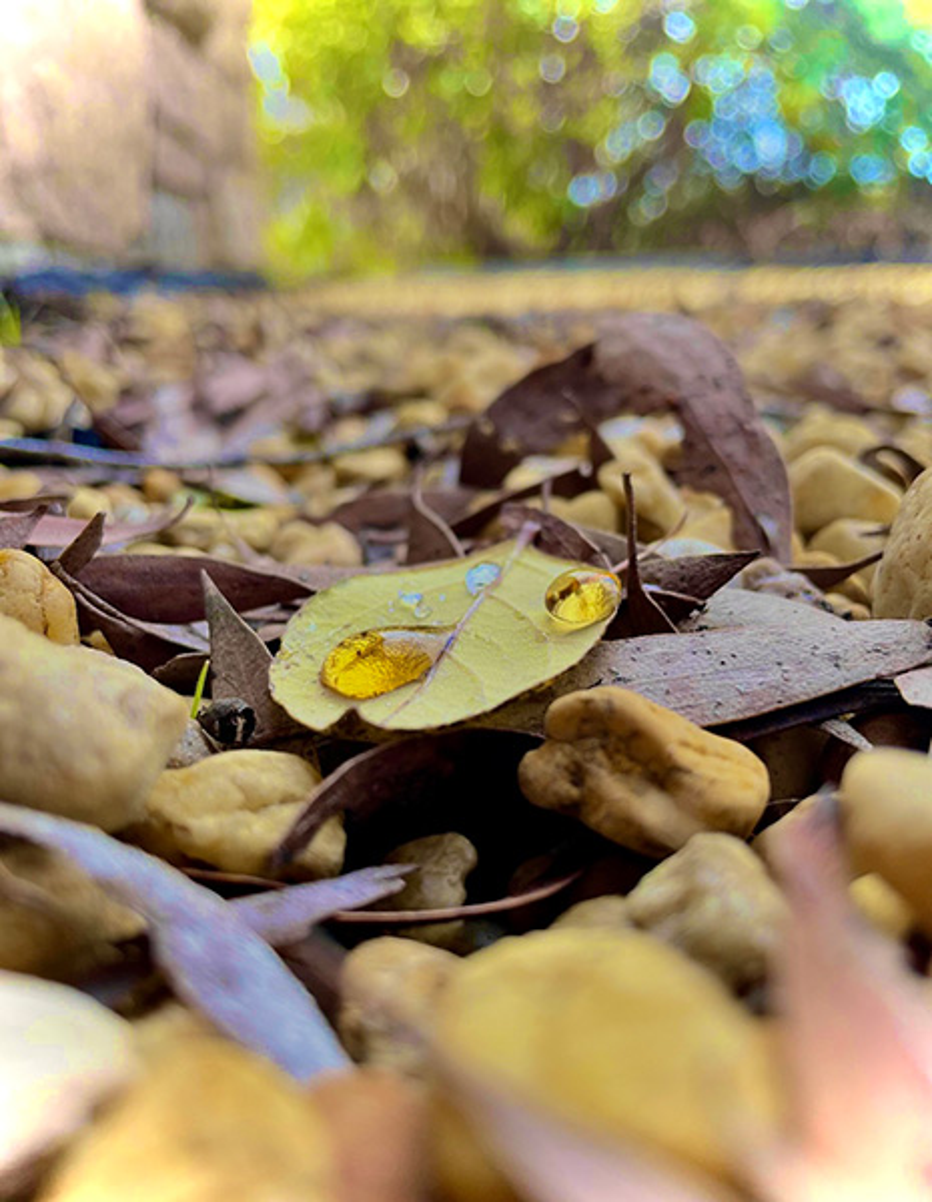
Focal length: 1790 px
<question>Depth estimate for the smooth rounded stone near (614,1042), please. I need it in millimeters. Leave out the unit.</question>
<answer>121</answer>
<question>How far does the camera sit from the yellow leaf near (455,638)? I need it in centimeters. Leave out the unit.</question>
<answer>18.2</answer>
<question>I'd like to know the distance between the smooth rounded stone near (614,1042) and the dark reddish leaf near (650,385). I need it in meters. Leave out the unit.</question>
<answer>0.168</answer>
